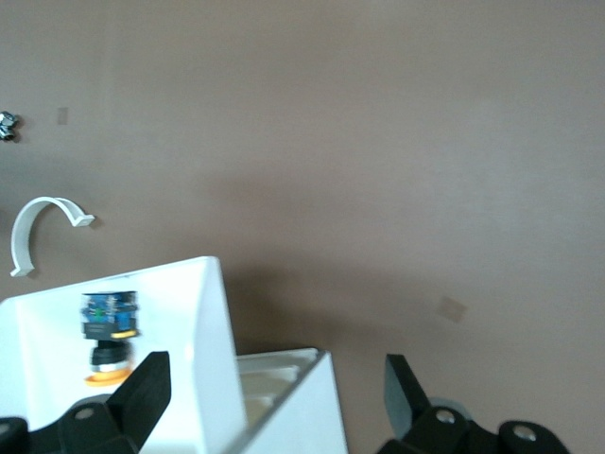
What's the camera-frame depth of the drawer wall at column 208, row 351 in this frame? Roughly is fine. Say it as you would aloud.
Twenty-seven centimetres.
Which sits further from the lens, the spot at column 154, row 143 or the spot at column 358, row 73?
The spot at column 154, row 143.
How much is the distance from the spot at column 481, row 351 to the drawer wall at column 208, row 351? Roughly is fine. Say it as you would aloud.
Thirty-three centimetres.
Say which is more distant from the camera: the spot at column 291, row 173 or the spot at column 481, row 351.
The spot at column 291, row 173.
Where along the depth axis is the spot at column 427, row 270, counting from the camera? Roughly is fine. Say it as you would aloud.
Forty-five centimetres.
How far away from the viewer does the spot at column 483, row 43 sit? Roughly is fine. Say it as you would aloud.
Forty-three centimetres.
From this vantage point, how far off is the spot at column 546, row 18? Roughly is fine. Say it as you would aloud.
Forty-one centimetres.
